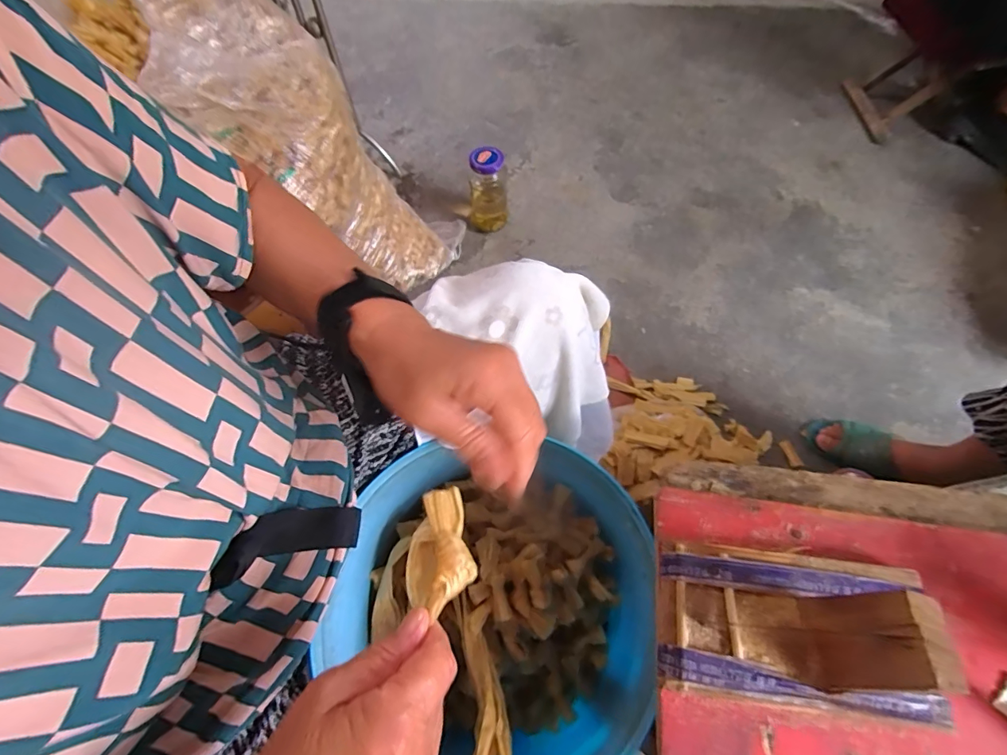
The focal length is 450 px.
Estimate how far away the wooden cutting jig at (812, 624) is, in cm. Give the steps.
Endpoints: (657, 607), (958, 653)
Physical size ~ 17.1 cm
Size in the image = sqrt((958 - 657)**2 + (653 - 607)**2) = 304 px
Distance = focal length * physical size / size in the image = 450 * 17.1 / 304 = 25.3 cm
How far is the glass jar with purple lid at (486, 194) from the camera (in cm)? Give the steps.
Endpoints: (488, 145), (488, 233)
Physical size ~ 19.7 cm
Size in the image = 233 - 145 = 88 px
Distance = focal length * physical size / size in the image = 450 * 19.7 / 88 = 100.7 cm
